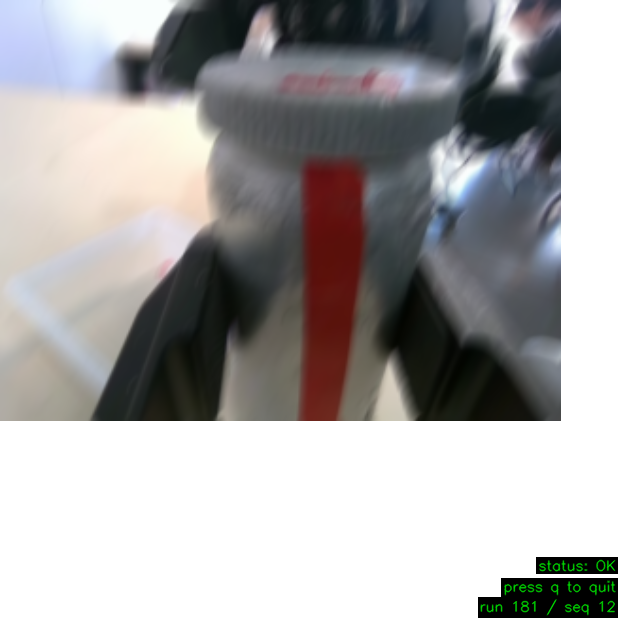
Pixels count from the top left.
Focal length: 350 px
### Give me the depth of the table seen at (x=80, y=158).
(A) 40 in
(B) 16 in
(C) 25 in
B

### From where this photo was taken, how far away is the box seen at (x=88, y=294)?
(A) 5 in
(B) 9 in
B

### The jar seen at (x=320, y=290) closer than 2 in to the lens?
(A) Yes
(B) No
B

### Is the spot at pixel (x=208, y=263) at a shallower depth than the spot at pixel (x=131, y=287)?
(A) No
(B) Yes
B

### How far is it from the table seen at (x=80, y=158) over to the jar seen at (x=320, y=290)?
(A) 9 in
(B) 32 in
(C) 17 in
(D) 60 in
C

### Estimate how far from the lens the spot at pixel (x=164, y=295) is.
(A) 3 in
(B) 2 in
A

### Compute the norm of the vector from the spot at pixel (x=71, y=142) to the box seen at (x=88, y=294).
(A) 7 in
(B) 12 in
B

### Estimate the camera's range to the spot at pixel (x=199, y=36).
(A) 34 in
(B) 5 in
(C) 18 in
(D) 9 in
B

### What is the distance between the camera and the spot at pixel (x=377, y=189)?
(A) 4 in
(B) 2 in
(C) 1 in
B

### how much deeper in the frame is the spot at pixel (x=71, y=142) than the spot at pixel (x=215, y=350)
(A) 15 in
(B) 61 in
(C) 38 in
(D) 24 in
A

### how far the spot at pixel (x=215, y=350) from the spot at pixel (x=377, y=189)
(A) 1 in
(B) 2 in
B

